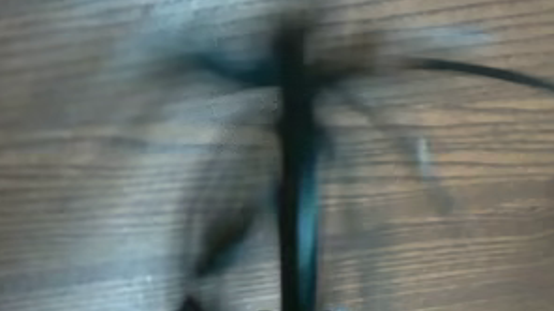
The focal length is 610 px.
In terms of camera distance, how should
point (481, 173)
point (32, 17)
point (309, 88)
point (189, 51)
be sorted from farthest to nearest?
point (481, 173) > point (309, 88) > point (189, 51) > point (32, 17)

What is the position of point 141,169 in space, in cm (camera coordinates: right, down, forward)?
(-7.0, 0.7, 32.2)

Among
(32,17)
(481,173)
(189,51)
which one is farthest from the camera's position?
(481,173)

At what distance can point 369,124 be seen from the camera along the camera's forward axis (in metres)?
0.356

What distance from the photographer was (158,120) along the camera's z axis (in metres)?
0.320

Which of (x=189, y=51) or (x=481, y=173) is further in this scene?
(x=481, y=173)

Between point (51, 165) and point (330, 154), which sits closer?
point (51, 165)

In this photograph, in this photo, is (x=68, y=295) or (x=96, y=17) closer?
(x=96, y=17)

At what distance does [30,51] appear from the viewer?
0.973ft

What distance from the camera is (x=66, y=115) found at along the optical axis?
30.6 cm

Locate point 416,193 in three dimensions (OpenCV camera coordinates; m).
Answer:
(0.087, 0.023, 0.374)

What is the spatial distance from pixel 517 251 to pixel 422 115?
12.3 centimetres

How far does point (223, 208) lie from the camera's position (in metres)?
0.339

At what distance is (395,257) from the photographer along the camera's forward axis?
377mm

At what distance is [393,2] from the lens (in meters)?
0.347

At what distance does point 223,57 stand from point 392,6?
0.339ft

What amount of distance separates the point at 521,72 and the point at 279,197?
0.176 metres

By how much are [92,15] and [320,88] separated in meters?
0.127

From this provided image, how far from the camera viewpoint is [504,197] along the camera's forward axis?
0.394 meters

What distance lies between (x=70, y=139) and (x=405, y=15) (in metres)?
0.197

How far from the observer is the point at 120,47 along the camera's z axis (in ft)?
1.011

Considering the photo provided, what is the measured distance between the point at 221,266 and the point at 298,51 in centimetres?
12.7

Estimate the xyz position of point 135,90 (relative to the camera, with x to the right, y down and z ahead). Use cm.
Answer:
(-7.2, -3.3, 31.4)
